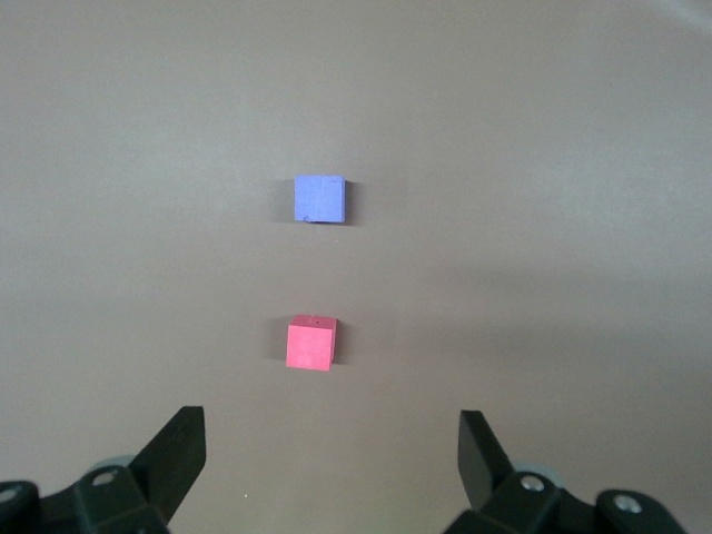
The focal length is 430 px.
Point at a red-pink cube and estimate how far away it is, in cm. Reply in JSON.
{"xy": [309, 342], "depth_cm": 58.5}
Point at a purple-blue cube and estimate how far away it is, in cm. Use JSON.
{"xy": [322, 198], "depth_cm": 55.8}
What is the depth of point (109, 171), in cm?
62.1
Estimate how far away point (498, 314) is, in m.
0.63
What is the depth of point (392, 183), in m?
0.61
